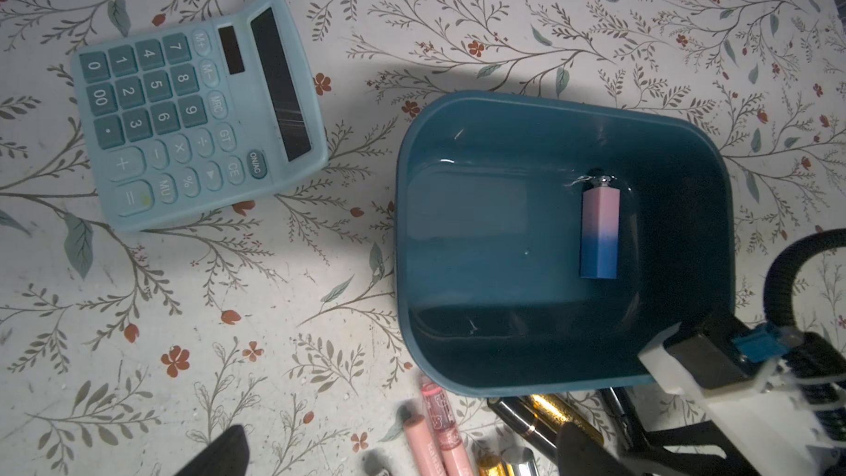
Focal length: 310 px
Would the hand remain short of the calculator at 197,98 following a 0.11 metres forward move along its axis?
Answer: yes
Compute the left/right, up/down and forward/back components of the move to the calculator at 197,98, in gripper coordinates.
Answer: 13.1 centimetres left / 8.5 centimetres up / 16.3 centimetres forward
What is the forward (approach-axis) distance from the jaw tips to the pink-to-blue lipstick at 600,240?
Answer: 17.1 centimetres
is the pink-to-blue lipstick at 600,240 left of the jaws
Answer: no
